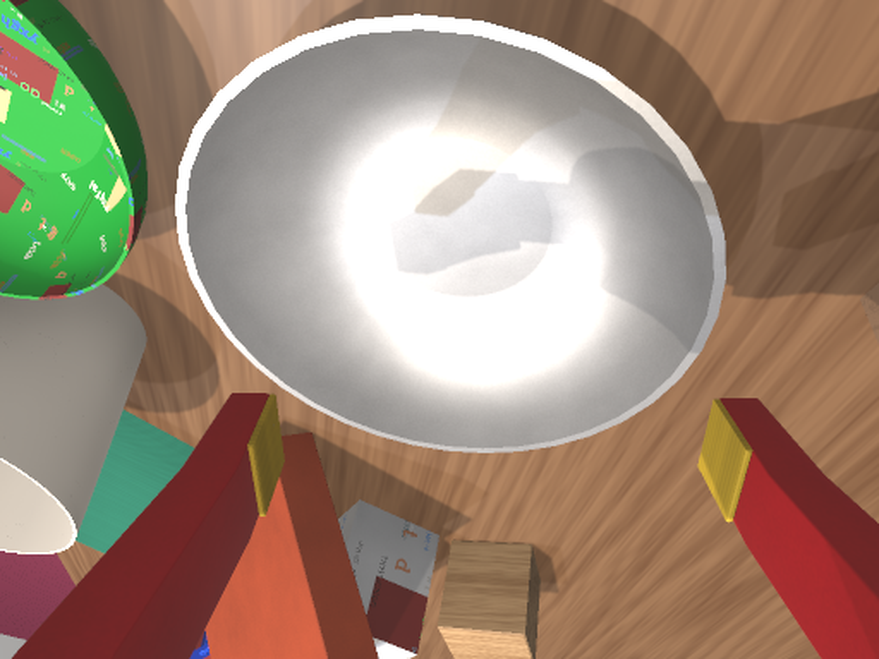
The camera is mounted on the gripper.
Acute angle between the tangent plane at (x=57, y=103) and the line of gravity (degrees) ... 90
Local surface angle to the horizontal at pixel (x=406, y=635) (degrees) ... 90
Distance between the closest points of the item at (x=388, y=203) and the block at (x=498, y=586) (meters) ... 0.14
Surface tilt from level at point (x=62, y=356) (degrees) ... 79
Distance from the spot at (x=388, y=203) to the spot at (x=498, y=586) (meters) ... 0.24
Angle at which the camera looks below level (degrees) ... 44
